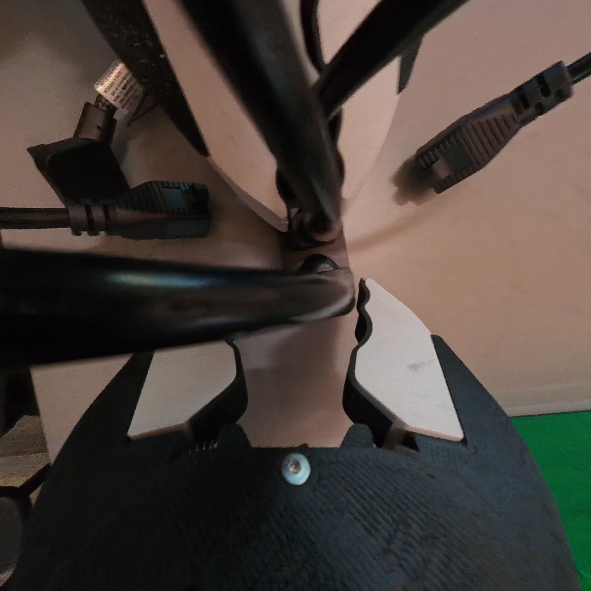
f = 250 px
Is the point at x=520, y=179 less than 30 centimetres out from the lens?
Yes.

how far away is the point at x=235, y=247 from the camera in this shot
Round it.
Around 17 centimetres.

How far does the point at x=72, y=264 lie from the point of view of this shot? Round it.
Around 4 centimetres.

